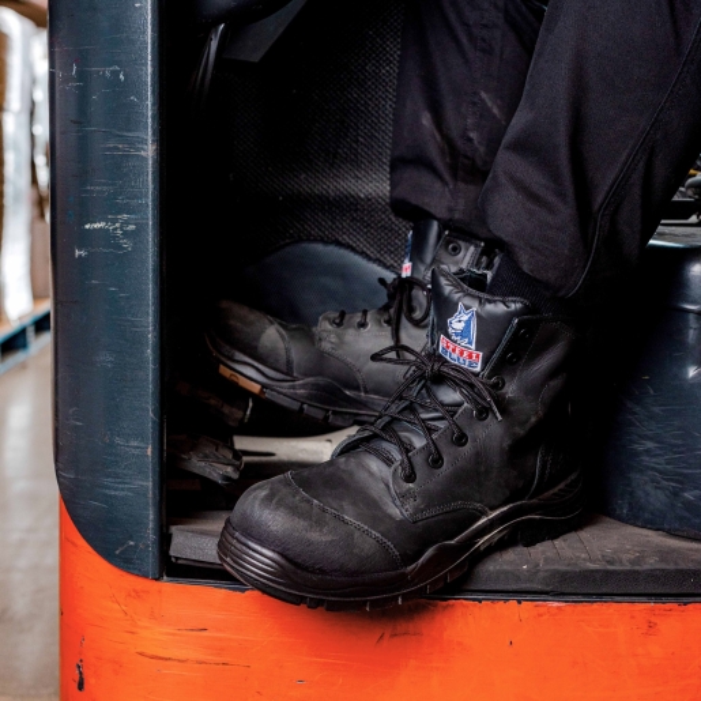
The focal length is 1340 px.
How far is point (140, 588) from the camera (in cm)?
92.1
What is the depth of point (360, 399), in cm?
115.5
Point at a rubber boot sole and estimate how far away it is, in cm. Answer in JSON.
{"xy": [411, 577], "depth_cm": 89.4}
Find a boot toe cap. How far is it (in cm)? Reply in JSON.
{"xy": [311, 531], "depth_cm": 88.1}
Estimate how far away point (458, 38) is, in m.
1.140
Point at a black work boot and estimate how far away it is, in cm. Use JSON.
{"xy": [426, 467], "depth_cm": 92.5}
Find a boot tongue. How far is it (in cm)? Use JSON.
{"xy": [468, 321], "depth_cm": 93.8}
